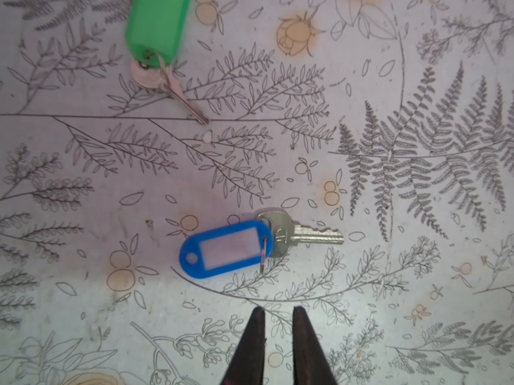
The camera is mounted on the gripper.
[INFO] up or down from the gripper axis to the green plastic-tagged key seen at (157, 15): up
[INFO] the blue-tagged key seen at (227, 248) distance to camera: 124 mm
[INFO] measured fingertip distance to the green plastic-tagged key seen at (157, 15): 138 mm
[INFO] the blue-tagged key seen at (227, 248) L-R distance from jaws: left 26 mm
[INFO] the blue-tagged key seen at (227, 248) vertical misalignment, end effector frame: up 4 mm
